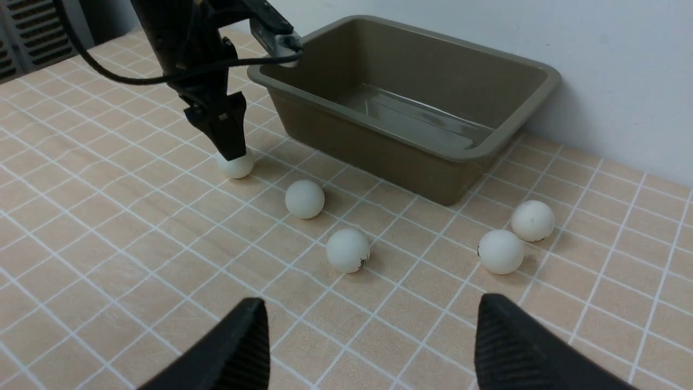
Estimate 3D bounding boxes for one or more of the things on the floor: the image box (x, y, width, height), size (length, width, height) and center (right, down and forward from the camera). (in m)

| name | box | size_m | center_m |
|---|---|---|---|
| white ball | [477, 230, 47, 45] | [0.039, 0.026, 0.038] | [0.136, 0.056, 0.436] |
| white ball | [326, 229, 44, 44] | [0.034, 0.032, 0.035] | [0.001, 0.055, 0.442] |
| white ball | [285, 180, 40, 39] | [0.038, 0.025, 0.035] | [-0.042, 0.009, 0.496] |

